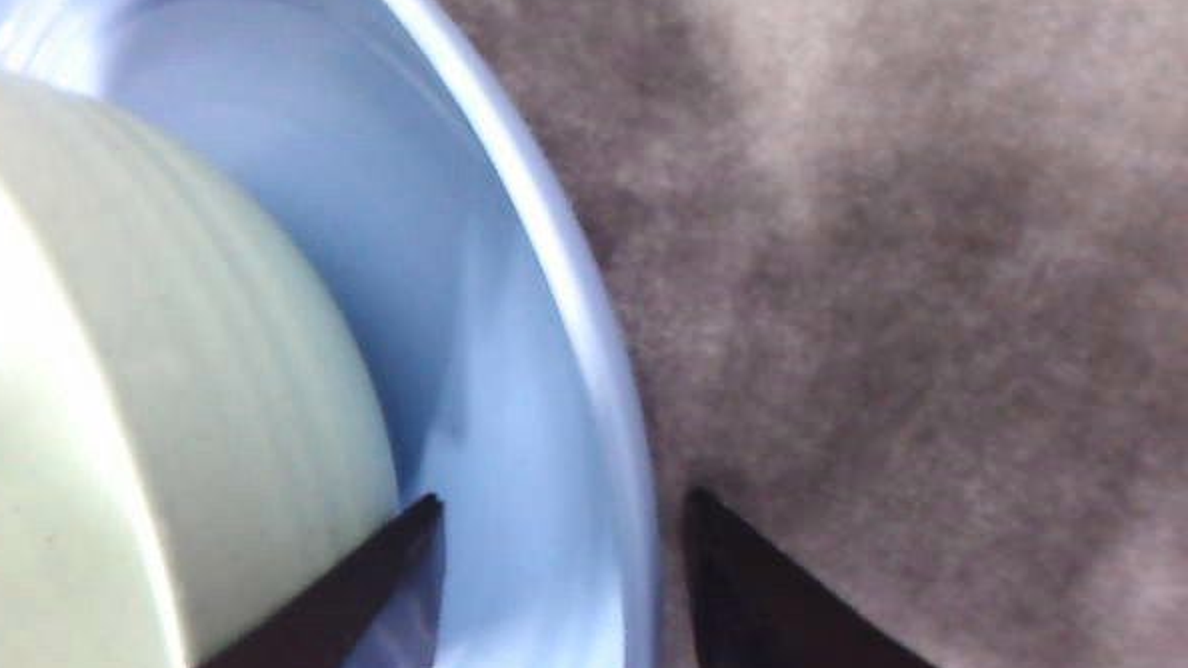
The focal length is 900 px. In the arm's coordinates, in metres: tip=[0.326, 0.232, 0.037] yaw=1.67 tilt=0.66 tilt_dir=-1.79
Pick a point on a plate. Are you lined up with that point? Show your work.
Plate: at (487, 333)
Where the gripper would land if lowered straight down: (578, 519)
Error right in the image ~ -0.016 m
Error up in the image ~ 0.025 m
Image right, in the arm's axes = (cos(yaw), sin(yaw)) = (cos(1.67), sin(1.67)) = (-0.099, 0.995)
Image up, in the arm's axes = (-sin(yaw), cos(yaw)) = (-0.995, -0.099)
Move = error right * image right + error up * image up = -0.016 * (-0.099, 0.995) + 0.025 * (-0.995, -0.099) = (-0.023, -0.018) m
Target = tip + move = (0.326, 0.232) + (-0.023, -0.018) = (0.303, 0.214) m
Length of the move = sqrt((-0.023)**2 + (-0.018)**2) = 0.029 m
Lined up (within 0.02 m)? 0.029 >= 0.02, so no
